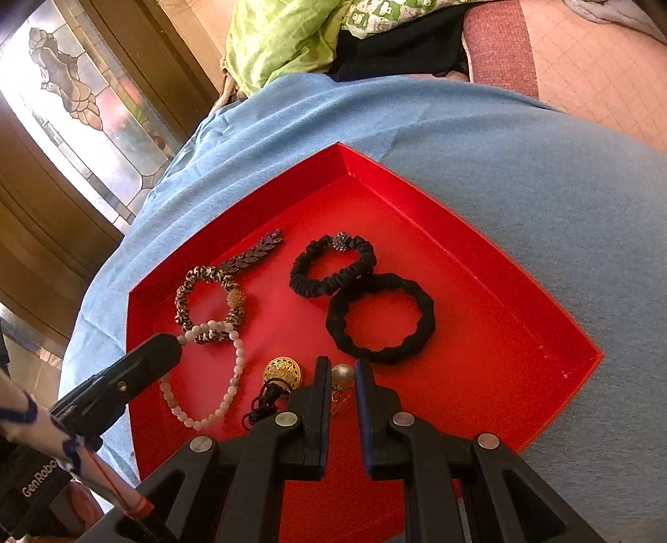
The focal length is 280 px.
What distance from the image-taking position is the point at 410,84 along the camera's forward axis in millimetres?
296

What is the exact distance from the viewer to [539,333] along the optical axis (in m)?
0.106

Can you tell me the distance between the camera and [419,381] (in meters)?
0.122

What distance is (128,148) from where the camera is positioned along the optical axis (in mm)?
629

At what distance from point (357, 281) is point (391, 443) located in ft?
0.328

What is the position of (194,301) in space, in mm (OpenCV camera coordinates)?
(-118, 23, 212)

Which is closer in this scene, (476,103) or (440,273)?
(440,273)

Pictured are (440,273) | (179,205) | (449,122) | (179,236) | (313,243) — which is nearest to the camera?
(440,273)

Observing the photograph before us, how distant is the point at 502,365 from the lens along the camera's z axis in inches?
4.38

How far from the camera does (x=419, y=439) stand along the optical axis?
0.064m

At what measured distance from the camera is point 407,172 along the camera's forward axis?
223mm

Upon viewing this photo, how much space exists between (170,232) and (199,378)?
18.8 centimetres

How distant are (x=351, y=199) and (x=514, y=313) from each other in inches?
5.87

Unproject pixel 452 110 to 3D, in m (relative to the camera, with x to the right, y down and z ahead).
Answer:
(0.138, -0.194, 0.265)

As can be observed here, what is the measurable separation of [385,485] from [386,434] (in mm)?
56

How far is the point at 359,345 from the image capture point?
0.143 metres

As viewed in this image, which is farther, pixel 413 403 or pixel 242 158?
pixel 242 158

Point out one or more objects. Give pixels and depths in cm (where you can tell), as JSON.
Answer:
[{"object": "stained-glass door", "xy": [74, 95]}, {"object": "pearl earring", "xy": [342, 375], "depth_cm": 11.9}, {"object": "red tray", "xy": [501, 261], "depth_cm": 11.4}, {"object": "white bead bracelet", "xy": [233, 379]}, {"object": "dark leaf clip", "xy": [253, 253], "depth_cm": 20.8}, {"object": "gold round pendant", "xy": [283, 372], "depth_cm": 14.3}]
